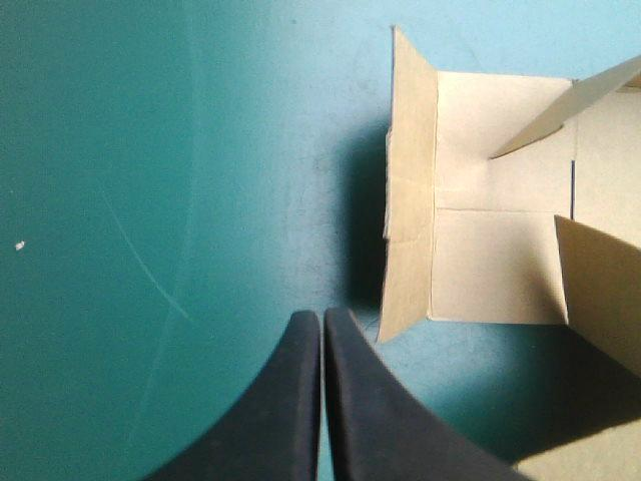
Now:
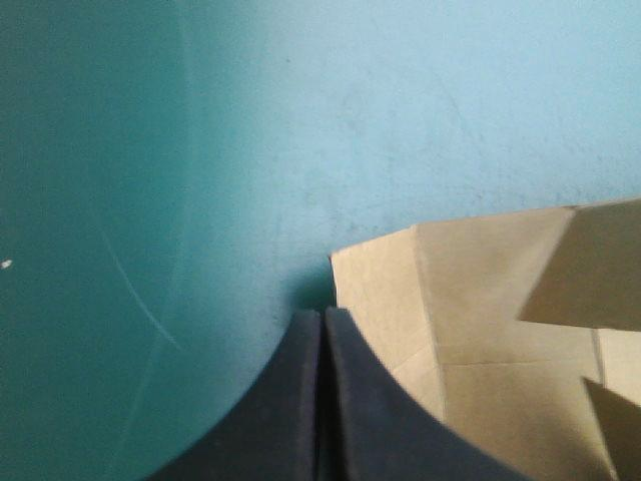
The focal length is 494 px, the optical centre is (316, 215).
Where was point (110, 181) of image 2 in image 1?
[117, 156]
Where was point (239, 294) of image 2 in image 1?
[251, 265]
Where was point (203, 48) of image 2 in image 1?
[205, 13]
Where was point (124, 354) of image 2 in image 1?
[139, 327]
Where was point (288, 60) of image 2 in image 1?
[294, 20]
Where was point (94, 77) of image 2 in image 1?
[96, 50]
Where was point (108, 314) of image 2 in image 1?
[122, 288]
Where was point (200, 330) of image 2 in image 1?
[213, 302]
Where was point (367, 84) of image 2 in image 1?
[378, 41]
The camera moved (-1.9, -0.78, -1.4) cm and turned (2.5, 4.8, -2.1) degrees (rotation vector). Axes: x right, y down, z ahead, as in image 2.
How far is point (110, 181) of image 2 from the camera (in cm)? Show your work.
In image 1: (117, 156)
Lens distortion: small
With the camera's turn undone = (117, 156) rotated by (-2.5, -4.8, 2.1) degrees = (70, 168)
Disparity in x = 70 - 110 = -40 px
Pixels from centre = 70 - 316 = -246 px
Depth = (focal length · move right - pixels from centre · move ahead) / disparity = (494 · (-1.9) - (-246) · (-1.4)) / (-40) = (-938.6 - 344.4) / (-40) = -1283 / (-40) = 32.1 cm
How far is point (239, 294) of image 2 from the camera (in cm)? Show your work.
In image 1: (251, 265)
Lens distortion: small
With the camera's turn undone = (251, 265) rotated by (-2.5, -4.8, 2.1) degrees = (206, 285)
Disparity in x = 206 - 239 = -33 px
Pixels from centre = 206 - 316 = -110 px
Depth = (focal length · move right - pixels from centre · move ahead) / disparity = (494 · (-1.9) - (-110) · (-1.4)) / (-33) = (-938.6 - 154) / (-33) = -1092.6 / (-33) = 33.1 cm
